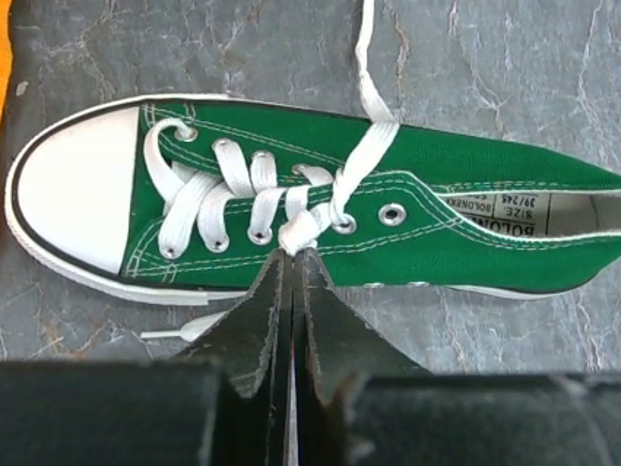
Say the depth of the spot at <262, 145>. around 235 millimeters
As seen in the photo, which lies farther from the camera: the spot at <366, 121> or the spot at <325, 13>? the spot at <325, 13>
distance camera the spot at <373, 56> around 284 millimeters
